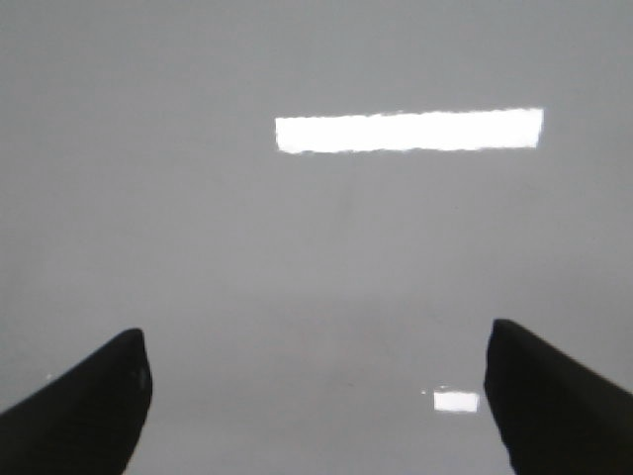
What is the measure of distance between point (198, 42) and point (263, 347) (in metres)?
0.253

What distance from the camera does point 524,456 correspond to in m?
0.100

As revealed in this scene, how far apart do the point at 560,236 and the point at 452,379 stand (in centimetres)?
12.3

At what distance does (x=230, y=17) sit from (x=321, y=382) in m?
0.299

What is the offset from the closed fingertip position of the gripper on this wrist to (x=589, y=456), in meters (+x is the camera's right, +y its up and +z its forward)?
(0.042, -0.004, -0.040)

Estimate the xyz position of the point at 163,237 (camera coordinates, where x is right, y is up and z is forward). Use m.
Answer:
(-0.117, -0.007, 0.363)

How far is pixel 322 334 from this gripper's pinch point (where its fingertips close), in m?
0.222

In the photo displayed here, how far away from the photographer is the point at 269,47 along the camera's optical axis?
0.395 m

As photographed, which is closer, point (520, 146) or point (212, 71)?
point (520, 146)

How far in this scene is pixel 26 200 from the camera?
0.380 m

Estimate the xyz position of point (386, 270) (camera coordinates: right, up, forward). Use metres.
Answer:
(0.046, -0.031, 0.341)

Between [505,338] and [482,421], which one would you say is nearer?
[505,338]

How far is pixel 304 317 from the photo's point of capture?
1.111ft

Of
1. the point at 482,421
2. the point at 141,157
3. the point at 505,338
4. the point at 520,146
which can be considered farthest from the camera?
the point at 141,157

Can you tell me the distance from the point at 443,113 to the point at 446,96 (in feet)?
0.046

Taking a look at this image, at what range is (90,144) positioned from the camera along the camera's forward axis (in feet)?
1.271

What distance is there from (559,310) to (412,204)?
0.391 ft

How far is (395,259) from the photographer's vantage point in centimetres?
34.2

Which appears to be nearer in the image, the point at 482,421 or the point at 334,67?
the point at 482,421

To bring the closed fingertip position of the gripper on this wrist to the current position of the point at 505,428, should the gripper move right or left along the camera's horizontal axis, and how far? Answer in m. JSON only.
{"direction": "right", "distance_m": 0.040}

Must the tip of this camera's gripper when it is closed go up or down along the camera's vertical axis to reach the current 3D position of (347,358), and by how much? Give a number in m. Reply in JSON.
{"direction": "down", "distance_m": 0.057}

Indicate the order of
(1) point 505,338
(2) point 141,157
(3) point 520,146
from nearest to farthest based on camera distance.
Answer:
1. (1) point 505,338
2. (3) point 520,146
3. (2) point 141,157

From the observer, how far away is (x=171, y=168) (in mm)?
376

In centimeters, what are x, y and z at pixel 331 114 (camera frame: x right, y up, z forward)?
(0.9, 8.8, 37.5)

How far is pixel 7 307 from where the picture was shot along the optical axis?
362mm

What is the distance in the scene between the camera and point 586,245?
13.09 inches

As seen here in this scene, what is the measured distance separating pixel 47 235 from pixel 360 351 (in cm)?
25.1
